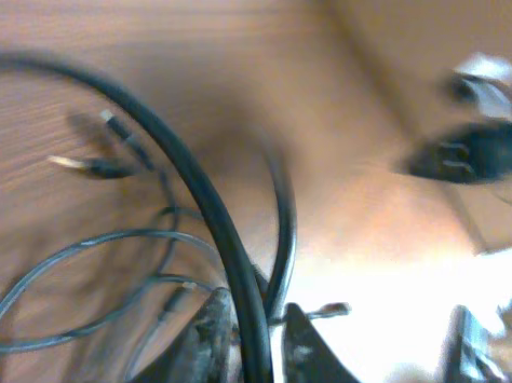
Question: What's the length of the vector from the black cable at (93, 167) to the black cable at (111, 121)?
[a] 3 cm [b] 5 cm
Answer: b

